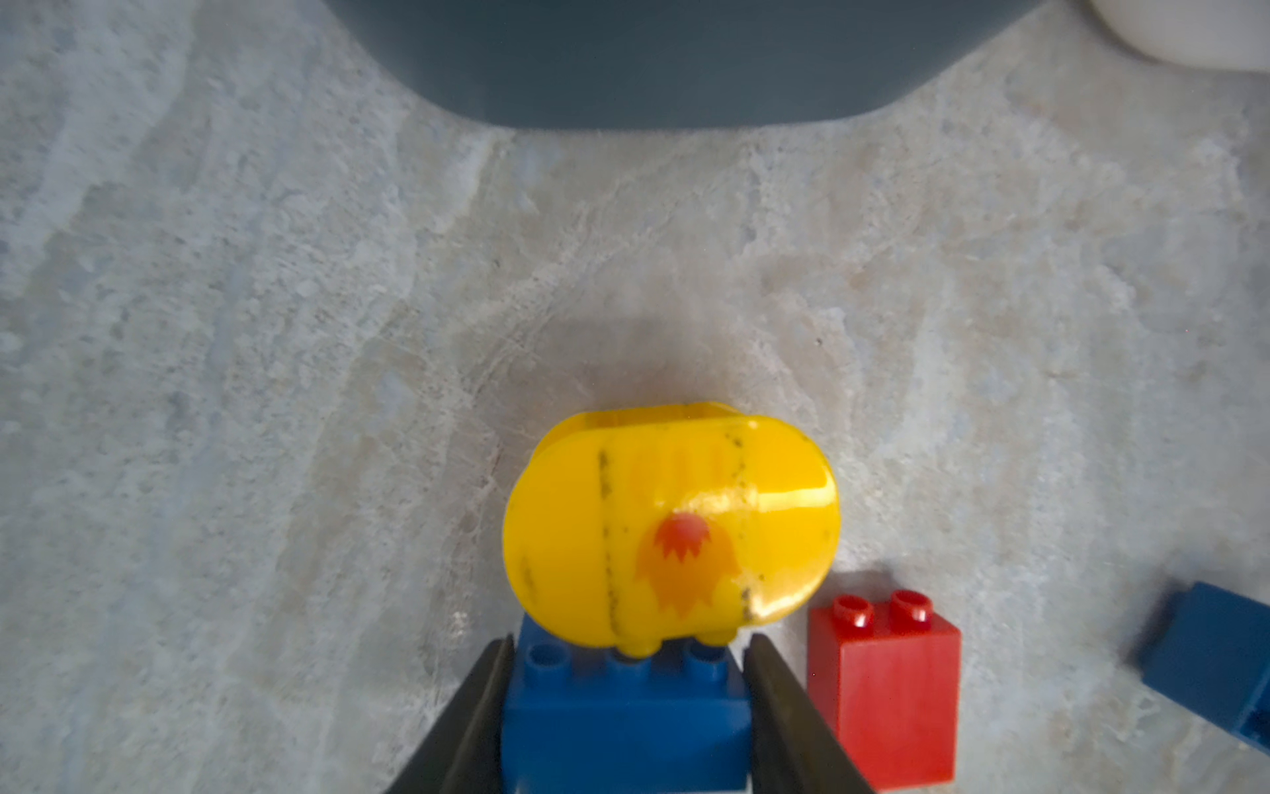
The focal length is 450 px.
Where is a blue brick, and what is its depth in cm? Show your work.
Location: (610, 723)
Edges: (504, 705), (749, 705)
Size in pixels = 749 − 504 = 245 px
Real size ≈ 4.1 cm
Distance = focal length × real size / size in pixels = 450 × 4.1 / 245 = 7.5 cm
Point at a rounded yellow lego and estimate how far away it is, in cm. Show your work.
Location: (672, 522)
Edges: (503, 544), (839, 515)
Size in pixels = √((839 − 503)² + (544 − 515)²) = 337 px
Real size ≈ 6.3 cm
Distance = focal length × real size / size in pixels = 450 × 6.3 / 337 = 8.4 cm
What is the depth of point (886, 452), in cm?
11.9
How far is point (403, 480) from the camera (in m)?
0.107
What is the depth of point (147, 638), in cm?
10.5
